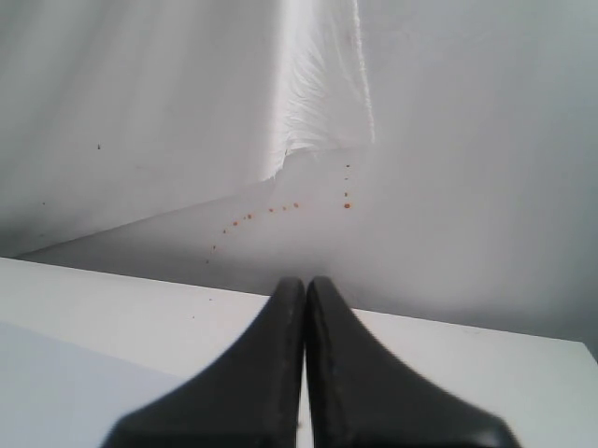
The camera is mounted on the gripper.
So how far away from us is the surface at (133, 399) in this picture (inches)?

The surface at (133, 399) sits about 19.2 in away.

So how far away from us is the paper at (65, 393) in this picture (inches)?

The paper at (65, 393) sits about 19.2 in away.

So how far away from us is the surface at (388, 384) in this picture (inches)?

The surface at (388, 384) sits about 2.7 in away.

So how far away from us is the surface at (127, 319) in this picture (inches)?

The surface at (127, 319) sits about 24.5 in away.

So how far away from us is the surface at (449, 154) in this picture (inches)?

The surface at (449, 154) sits about 26.0 in away.

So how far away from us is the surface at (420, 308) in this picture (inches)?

The surface at (420, 308) sits about 28.8 in away.

